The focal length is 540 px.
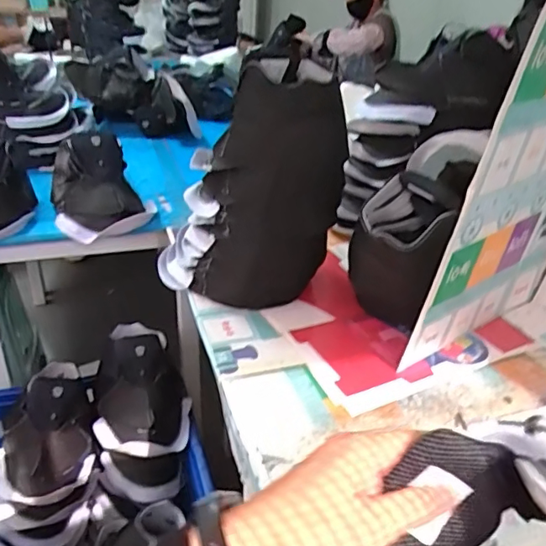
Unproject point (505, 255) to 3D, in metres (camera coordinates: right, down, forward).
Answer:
(0.323, -0.024, 0.754)

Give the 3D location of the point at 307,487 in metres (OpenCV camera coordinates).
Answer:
(0.020, 0.124, 0.313)

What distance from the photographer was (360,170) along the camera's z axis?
1086 mm

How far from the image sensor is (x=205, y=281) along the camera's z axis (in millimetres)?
876

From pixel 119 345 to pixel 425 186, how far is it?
68.9 cm

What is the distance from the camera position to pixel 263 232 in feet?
2.490

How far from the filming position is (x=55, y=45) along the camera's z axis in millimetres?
2483

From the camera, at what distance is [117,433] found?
1.063 meters

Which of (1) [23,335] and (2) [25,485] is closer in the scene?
(2) [25,485]

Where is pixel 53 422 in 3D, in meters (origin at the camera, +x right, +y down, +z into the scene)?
(-0.430, 0.292, 1.062)

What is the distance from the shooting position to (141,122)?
1.615m

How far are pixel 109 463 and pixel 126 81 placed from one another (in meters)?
1.040

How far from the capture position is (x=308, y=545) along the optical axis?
0.970ft

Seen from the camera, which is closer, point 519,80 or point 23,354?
point 519,80

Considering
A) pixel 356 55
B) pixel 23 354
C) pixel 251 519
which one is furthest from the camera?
pixel 356 55

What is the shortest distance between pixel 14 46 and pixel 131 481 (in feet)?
6.779

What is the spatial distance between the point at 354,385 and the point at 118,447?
57.2 centimetres

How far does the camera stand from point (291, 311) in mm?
870

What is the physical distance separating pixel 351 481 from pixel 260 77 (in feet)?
1.995

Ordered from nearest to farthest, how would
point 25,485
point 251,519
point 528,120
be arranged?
point 251,519 → point 528,120 → point 25,485

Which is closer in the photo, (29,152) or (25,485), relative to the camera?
(25,485)

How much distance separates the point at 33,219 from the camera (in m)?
1.054

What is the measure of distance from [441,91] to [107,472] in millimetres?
1000
